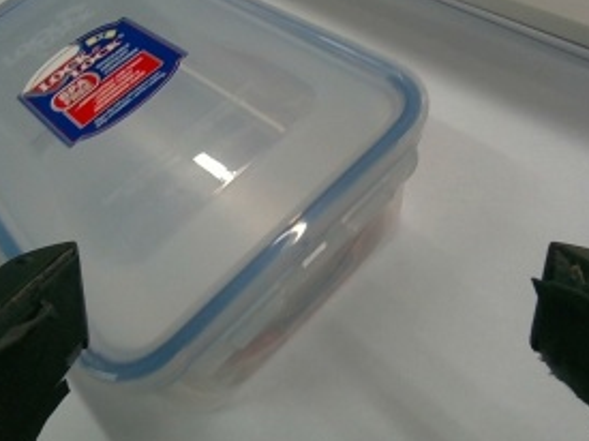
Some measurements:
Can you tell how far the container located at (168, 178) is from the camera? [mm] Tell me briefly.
142 millimetres, roughly.
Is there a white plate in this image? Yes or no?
No
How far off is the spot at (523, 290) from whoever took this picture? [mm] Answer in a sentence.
The depth is 172 millimetres.
